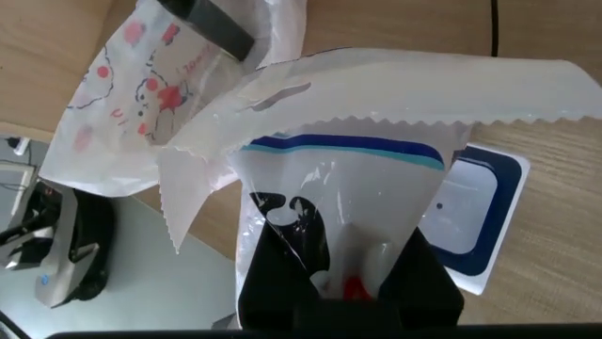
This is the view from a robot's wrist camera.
[request] For this image, determine the depth of point (101, 238). Answer in millimeters.
[reply] It's about 1549 mm away.
[request] What's the 3D distance point (101, 238) to point (468, 241) in millimeters?
[reply] That's roughly 1773 mm.
[request] Tell me how far it is between point (39, 197) and point (547, 197). Answer in millimeters.
[reply] They're about 2051 mm apart.
[request] What's the camera's distance to point (198, 62) in millimeters?
[reply] The camera is 429 mm from point (198, 62).
[request] How far from the camera would you say point (484, 20) is in millimeters?
[reply] I'd say 281 mm.
[request] Tell me: point (468, 241) or point (39, 197), which is nearer the camera?
[reply] Should be point (468, 241).
[request] I want to know how far point (534, 51) is from point (484, 20). Answer in millimeters.
[reply] Looks like 52 mm.
